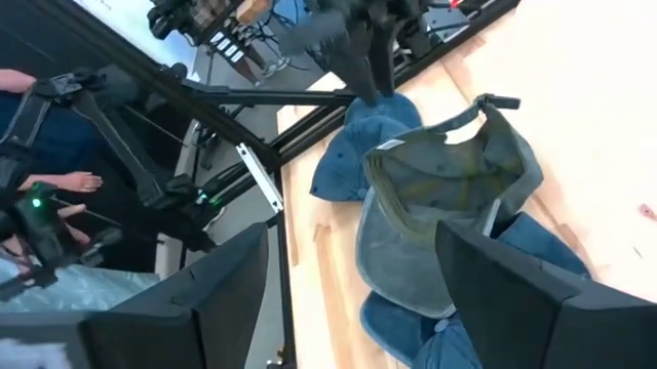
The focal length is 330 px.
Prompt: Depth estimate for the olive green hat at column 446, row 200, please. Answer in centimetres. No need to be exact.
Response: That's 42 centimetres.

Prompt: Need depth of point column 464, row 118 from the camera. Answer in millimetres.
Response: 363 millimetres from the camera.

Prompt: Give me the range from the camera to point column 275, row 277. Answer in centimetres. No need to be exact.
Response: 58 centimetres from the camera.

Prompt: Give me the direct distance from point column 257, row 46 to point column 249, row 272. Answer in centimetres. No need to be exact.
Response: I'd say 185 centimetres.

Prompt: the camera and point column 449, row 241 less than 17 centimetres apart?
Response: Yes.

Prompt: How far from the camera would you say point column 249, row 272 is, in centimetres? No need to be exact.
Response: Around 8 centimetres.

